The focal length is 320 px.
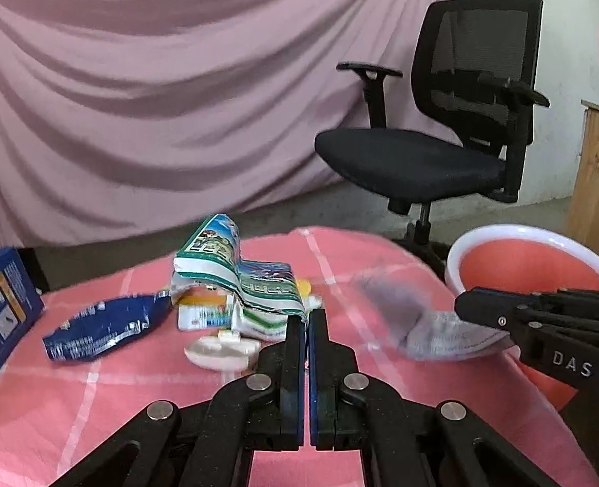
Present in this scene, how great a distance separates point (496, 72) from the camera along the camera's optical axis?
62.5 cm

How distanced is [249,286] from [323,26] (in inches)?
40.77

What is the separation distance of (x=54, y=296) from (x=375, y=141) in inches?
29.10

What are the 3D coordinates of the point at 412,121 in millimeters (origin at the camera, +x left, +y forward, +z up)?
(-424, 1063, 455)

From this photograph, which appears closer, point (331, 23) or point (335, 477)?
point (335, 477)

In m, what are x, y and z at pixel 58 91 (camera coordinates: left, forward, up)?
(0.751, 0.679, 0.469)

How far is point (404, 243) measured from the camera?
0.93m

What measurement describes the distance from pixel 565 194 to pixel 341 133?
2035 millimetres

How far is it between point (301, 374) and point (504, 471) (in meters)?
0.06

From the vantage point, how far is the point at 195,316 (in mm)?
252

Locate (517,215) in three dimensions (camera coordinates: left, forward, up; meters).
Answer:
(-1.231, 1.472, 0.153)

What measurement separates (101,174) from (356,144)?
78.8cm

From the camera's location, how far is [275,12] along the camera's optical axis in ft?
2.63

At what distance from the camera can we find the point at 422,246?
35.32 inches

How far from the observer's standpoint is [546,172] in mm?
1520

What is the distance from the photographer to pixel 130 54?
28.83 inches

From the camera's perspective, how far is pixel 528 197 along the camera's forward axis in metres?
1.56

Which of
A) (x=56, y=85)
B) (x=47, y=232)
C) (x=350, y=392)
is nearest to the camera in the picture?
(x=350, y=392)

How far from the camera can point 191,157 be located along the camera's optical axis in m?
0.93

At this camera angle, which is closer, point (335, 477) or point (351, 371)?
point (351, 371)

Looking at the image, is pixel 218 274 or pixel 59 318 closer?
pixel 218 274

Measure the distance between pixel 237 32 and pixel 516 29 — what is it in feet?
2.67

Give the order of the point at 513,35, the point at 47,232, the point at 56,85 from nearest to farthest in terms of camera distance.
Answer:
the point at 513,35, the point at 56,85, the point at 47,232
